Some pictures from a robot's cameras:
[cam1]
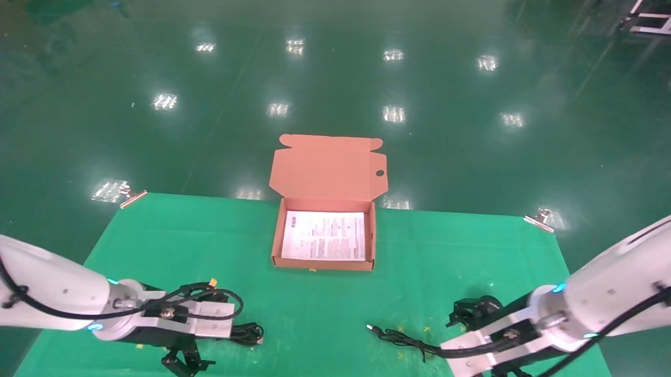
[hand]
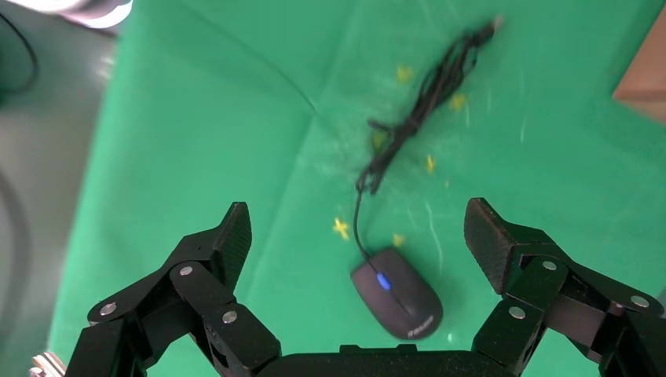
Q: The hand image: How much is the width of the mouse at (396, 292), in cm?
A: 5.8 cm.
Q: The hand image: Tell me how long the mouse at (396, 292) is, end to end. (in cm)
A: 9.5 cm.
